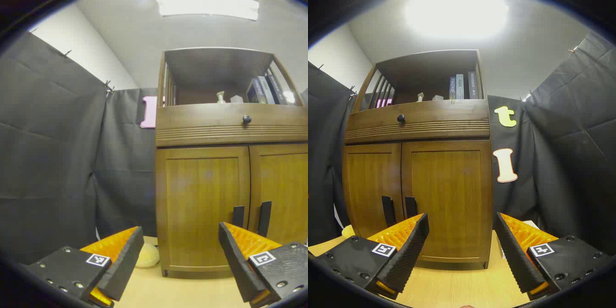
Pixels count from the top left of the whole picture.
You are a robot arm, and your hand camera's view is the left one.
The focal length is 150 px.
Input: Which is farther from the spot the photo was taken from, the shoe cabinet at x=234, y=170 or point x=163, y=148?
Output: point x=163, y=148
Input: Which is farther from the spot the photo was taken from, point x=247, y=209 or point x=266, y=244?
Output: point x=247, y=209
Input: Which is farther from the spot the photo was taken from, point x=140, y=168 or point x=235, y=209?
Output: point x=140, y=168
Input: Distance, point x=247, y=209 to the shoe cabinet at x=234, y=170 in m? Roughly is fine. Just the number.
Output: 0.14
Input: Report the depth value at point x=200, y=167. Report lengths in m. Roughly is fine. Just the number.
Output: 0.40
